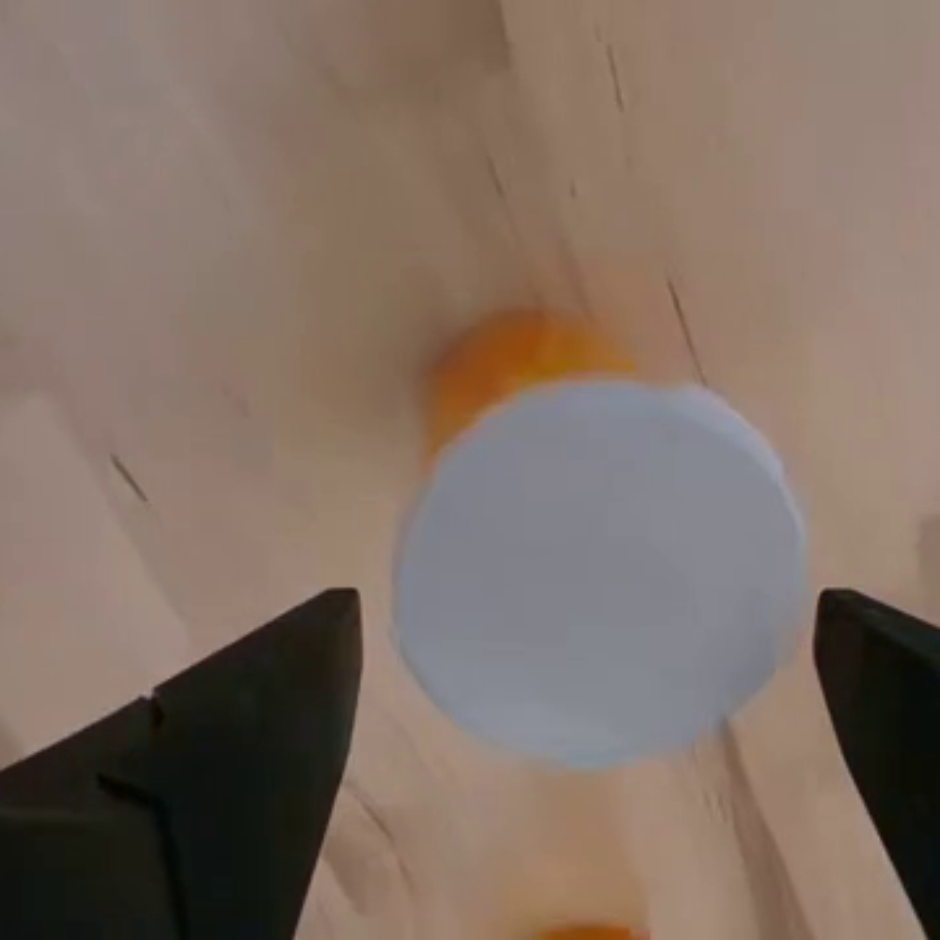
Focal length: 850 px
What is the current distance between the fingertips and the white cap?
1.9 cm
